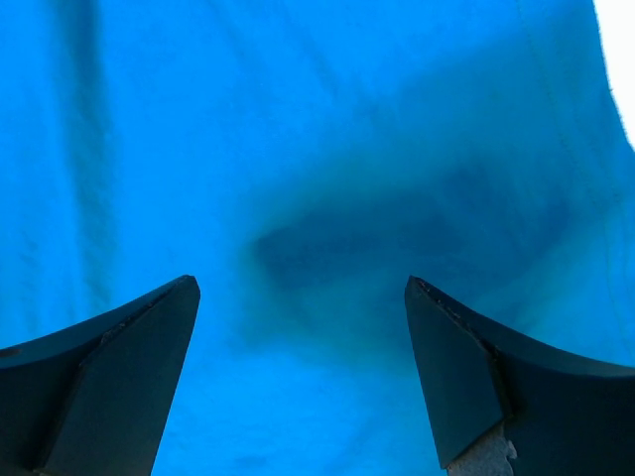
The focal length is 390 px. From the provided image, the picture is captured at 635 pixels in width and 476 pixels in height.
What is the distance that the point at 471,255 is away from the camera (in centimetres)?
16.0

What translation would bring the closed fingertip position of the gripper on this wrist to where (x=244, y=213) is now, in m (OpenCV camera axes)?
(-0.026, -0.030, 0.023)

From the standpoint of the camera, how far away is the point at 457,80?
0.442 ft

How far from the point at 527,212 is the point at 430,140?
0.047 meters

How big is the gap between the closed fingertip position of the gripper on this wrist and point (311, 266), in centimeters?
2.9

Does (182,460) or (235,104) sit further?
(182,460)

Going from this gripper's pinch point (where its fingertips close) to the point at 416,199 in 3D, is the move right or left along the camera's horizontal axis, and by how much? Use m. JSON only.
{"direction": "right", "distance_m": 0.046}

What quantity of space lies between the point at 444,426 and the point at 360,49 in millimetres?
125

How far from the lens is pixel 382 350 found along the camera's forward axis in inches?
7.46

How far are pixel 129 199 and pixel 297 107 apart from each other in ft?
0.300

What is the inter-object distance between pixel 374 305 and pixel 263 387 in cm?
8.4

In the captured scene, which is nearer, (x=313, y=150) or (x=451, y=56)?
(x=451, y=56)

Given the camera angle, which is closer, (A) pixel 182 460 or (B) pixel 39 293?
(B) pixel 39 293

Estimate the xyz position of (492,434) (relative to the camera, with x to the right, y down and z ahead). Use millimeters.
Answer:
(36, 39, 78)

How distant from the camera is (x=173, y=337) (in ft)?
0.411

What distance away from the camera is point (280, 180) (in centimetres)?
16.3

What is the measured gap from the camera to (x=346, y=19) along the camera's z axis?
0.134 meters

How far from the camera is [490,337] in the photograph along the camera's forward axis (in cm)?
8.8

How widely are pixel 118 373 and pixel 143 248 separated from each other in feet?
0.361

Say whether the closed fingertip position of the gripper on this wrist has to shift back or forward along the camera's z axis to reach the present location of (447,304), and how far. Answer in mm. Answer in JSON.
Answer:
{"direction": "back", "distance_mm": 37}

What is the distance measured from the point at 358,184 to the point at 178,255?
0.094m

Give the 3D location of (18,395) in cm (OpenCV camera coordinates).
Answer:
(-4.7, 2.4, 6.1)

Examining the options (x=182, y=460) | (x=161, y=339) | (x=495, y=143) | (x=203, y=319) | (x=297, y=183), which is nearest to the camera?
(x=161, y=339)

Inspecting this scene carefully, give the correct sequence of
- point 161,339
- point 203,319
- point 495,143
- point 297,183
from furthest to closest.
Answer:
1. point 203,319
2. point 297,183
3. point 495,143
4. point 161,339

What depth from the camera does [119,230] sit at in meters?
0.188

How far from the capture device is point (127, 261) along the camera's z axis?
195 millimetres

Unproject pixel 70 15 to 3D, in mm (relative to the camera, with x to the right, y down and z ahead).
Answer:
(-97, -90, 150)
